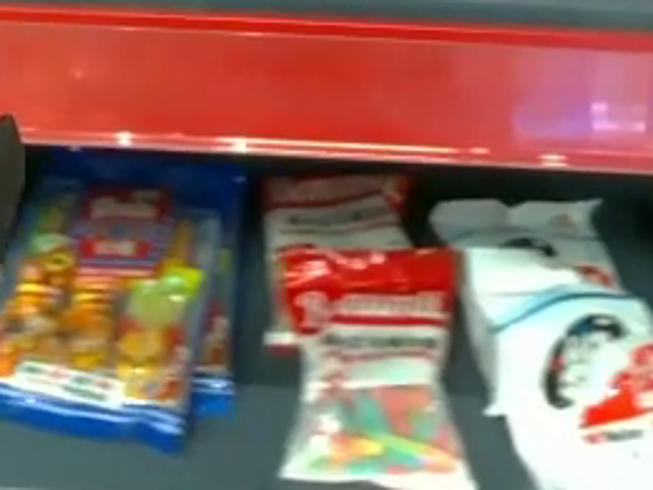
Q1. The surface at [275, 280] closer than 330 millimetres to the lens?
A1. No.

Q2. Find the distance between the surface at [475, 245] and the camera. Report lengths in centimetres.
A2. I'd say 65.2 centimetres.

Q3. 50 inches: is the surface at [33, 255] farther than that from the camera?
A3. No.

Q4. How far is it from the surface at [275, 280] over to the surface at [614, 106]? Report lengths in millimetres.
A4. Somewhere around 422 millimetres.

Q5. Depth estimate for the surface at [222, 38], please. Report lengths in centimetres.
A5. I'd estimate 22.3 centimetres.

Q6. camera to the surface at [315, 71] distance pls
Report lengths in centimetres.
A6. It's roughly 22.8 centimetres from the lens.

